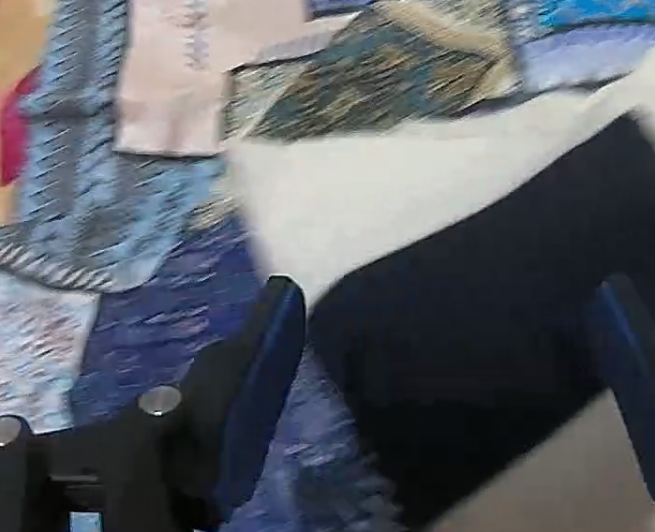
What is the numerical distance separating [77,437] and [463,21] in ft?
1.21

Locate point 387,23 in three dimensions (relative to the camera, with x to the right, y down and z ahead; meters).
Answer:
(0.040, -0.173, 0.388)

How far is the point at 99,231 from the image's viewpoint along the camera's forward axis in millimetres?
397

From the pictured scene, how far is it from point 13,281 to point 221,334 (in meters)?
0.18

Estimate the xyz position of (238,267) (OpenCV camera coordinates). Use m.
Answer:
(-0.048, 0.002, 0.308)

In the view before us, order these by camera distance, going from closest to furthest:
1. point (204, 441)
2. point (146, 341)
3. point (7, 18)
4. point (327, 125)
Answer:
point (204, 441), point (146, 341), point (327, 125), point (7, 18)

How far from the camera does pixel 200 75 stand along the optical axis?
17.71 inches

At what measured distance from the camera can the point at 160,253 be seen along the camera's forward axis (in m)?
0.37

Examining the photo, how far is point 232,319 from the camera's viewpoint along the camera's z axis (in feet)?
0.97

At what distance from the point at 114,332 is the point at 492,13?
32.5 centimetres

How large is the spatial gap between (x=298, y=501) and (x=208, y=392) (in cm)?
18.9

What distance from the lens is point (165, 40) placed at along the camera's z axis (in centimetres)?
45.9

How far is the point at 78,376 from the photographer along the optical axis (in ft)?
1.11

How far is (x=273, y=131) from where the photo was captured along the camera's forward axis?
389mm

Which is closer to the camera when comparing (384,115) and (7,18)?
(384,115)

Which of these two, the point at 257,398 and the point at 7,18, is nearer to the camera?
the point at 257,398

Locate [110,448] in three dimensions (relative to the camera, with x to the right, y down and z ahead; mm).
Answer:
(-33, 28, 80)

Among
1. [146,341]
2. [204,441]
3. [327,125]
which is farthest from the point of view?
[327,125]

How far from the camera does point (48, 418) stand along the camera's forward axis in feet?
1.08

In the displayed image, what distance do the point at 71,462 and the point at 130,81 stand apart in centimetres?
40.9

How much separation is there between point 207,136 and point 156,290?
0.16 metres

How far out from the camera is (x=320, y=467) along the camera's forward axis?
0.26 m

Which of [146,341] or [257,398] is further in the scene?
[146,341]
